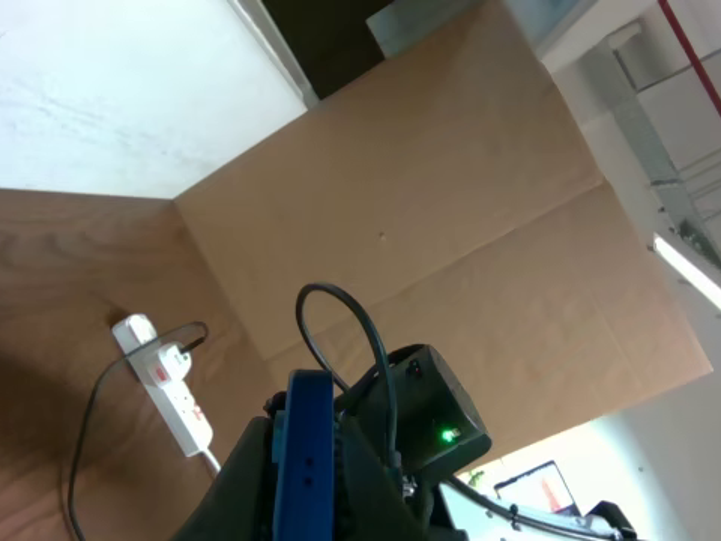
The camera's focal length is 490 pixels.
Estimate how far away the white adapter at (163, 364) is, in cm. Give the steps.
Real size ≈ 20.7 cm
Edges: (133, 314), (209, 441)
Size in pixels = sqrt((209 - 133)^2 + (441 - 314)^2) = 148 px
Depth = focal length * real size / size in pixels = 490 * 20.7 / 148 = 68.5 cm
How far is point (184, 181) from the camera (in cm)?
99.6
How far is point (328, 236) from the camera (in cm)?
100.9
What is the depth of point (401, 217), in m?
0.971
